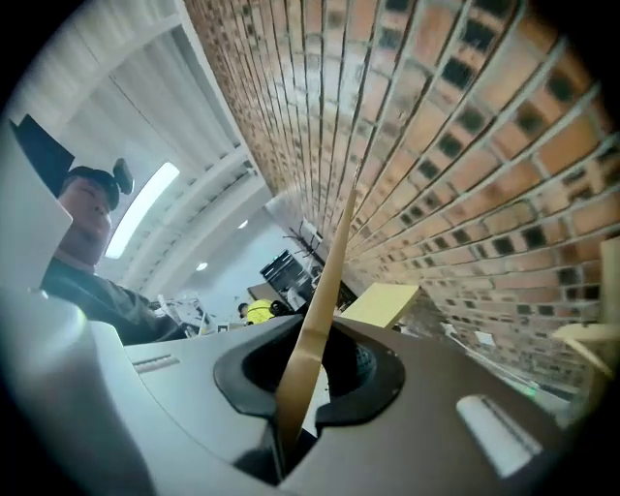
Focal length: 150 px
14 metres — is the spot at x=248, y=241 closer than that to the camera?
yes
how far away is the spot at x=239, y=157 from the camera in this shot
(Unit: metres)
It's about 1.517 metres away.
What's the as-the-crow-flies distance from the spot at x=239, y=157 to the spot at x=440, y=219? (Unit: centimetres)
~197.6 centimetres
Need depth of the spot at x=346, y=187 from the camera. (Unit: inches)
That's 22.3 inches.
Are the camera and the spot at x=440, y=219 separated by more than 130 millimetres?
yes
